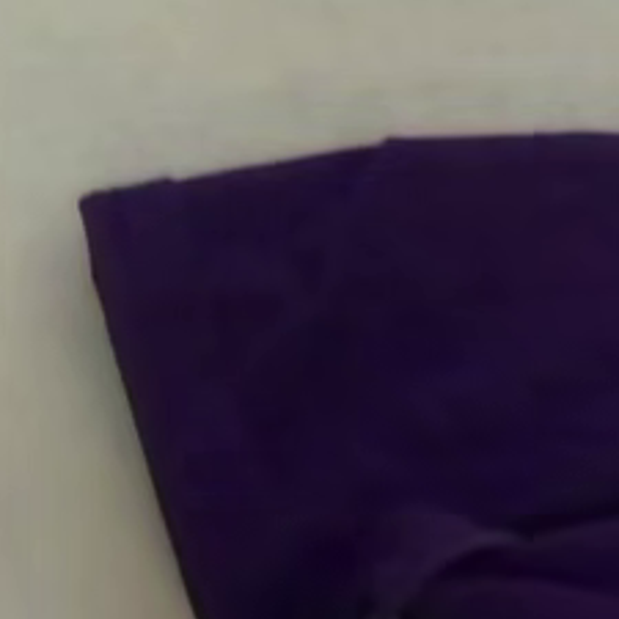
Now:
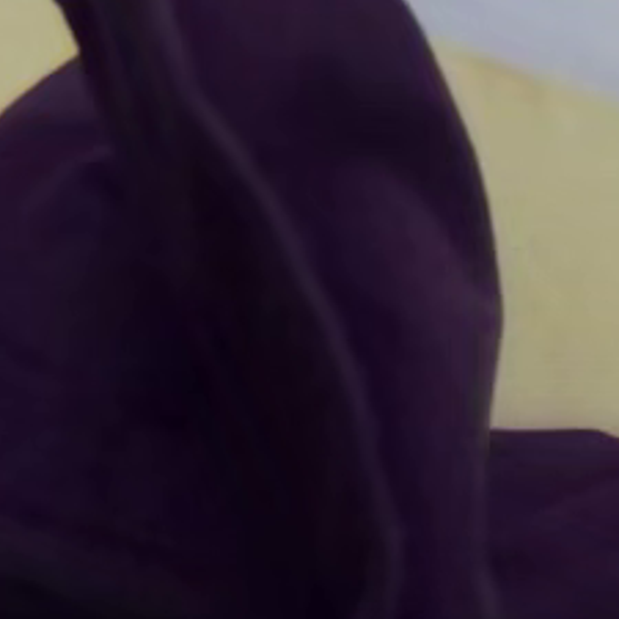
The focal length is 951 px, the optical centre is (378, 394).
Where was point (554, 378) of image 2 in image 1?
out of view
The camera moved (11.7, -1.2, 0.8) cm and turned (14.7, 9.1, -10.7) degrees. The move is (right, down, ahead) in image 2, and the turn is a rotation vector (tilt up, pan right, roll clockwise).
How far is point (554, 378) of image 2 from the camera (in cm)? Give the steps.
In image 1: out of view, so can't triangulate
Depth by eye ~ 38.3 cm
